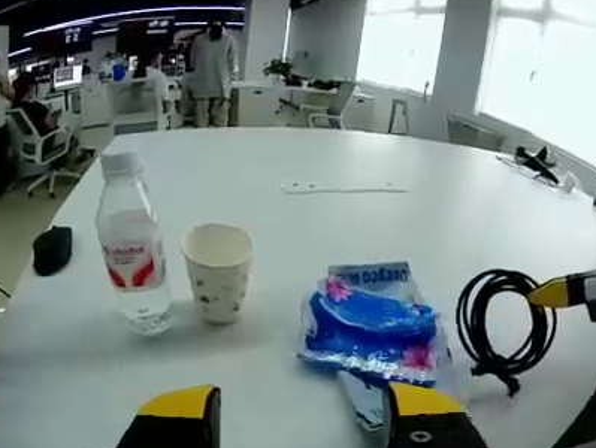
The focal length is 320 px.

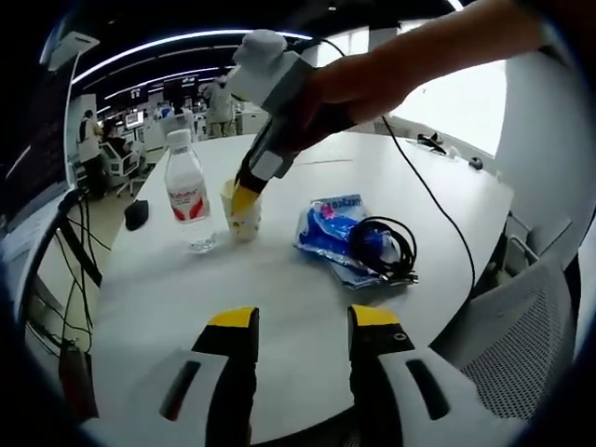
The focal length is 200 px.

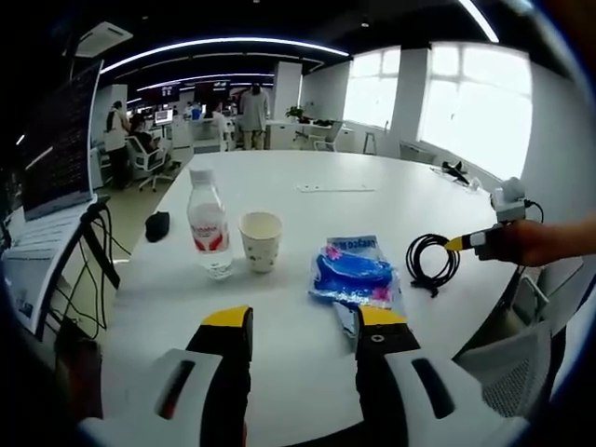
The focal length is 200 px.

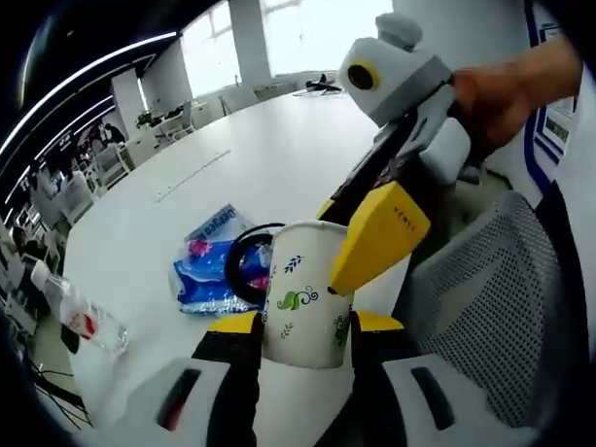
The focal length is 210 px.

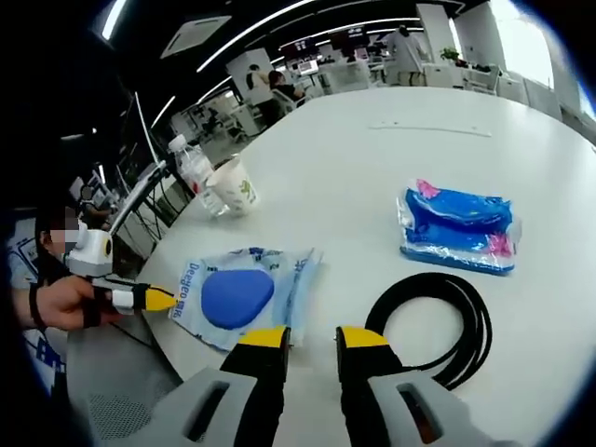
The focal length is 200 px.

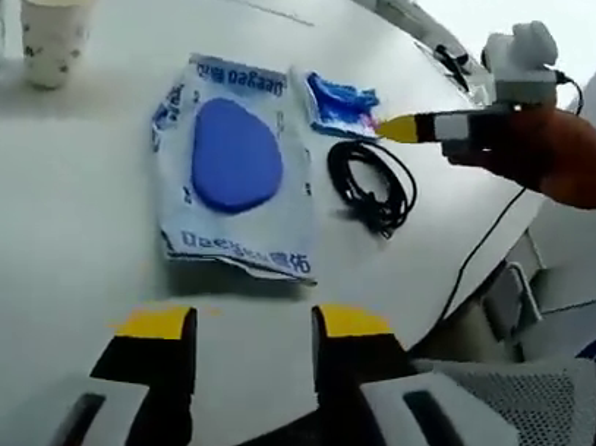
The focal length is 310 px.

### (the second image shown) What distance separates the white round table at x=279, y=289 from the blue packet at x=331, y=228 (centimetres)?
12.0 cm

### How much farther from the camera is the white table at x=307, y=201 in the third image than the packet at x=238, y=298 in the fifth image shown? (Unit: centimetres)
36.1 cm

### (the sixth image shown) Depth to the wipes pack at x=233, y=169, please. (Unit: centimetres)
21.9 cm

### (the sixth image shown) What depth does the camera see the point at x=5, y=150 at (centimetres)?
12.8 cm

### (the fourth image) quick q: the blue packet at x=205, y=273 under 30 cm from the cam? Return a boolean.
true

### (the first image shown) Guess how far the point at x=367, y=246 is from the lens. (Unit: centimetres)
46.4 cm

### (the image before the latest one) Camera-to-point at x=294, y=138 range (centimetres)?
51.2 cm

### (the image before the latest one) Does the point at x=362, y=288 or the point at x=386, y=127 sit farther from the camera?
the point at x=386, y=127

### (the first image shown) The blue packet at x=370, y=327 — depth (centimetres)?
28.0 cm

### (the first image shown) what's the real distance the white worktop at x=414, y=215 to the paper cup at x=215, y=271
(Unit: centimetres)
44.2 cm

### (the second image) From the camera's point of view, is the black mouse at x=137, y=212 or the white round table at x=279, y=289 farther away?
the black mouse

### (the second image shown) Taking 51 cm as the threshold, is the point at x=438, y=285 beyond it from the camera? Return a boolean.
false

